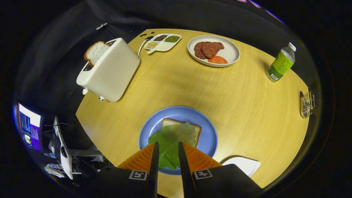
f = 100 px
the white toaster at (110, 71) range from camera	27.9 cm
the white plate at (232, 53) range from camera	34.7 cm
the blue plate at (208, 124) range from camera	24.8 cm
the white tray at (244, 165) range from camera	18.6 cm
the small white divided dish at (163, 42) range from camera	43.1 cm
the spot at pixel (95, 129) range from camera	34.3 cm
